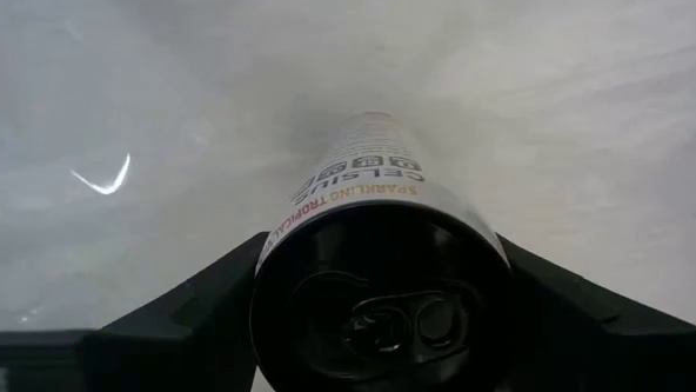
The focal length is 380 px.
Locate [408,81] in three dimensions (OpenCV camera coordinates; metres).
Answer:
(0.034, -0.065, 0.217)

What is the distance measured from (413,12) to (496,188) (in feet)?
0.37

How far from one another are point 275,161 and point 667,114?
233 mm

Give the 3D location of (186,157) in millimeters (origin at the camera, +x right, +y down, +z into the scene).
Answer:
(-99, -24, 233)

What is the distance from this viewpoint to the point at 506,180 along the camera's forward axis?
23.2 centimetres

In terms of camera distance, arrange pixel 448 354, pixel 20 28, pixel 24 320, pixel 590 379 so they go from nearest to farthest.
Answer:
1. pixel 590 379
2. pixel 448 354
3. pixel 20 28
4. pixel 24 320

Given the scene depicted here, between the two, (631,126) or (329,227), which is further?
(631,126)

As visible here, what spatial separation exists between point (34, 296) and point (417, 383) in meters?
0.30

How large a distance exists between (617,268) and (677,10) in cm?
15.4

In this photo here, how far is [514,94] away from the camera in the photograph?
218mm

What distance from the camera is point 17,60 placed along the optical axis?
0.22m

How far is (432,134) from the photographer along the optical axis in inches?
8.87

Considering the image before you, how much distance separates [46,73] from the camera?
220 millimetres

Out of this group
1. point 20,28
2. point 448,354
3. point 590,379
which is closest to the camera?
point 590,379

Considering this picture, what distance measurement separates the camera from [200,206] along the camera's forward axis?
9.57 inches

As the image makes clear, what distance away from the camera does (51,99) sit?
0.736ft

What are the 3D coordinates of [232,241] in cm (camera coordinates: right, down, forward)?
(-7.6, 3.0, 25.0)

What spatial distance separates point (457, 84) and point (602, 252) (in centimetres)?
14.5

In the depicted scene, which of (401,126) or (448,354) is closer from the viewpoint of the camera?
(448,354)

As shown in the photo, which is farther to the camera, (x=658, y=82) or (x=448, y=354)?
(x=658, y=82)

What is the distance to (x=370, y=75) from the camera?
21.6 cm

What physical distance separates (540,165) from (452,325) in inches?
7.09

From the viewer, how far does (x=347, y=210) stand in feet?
0.26
